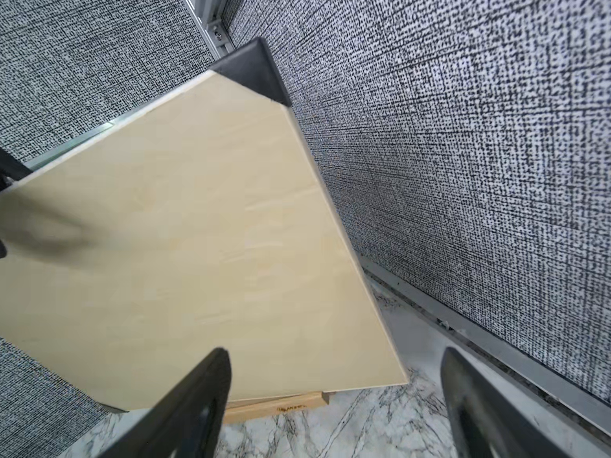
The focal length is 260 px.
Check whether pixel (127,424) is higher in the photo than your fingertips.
No.
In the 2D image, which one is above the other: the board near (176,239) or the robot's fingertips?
The board near (176,239).
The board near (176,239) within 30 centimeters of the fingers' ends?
Yes.
